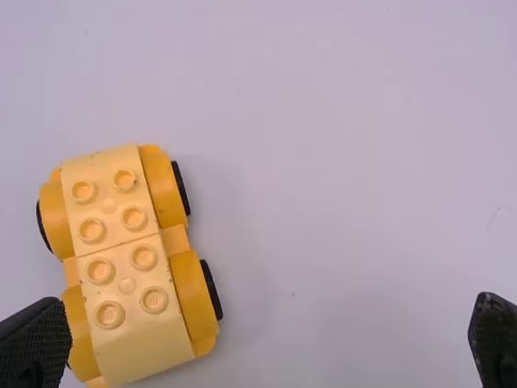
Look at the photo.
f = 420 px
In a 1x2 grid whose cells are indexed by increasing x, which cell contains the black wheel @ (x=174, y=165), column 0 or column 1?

column 0

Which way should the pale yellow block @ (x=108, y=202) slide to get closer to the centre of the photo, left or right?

right

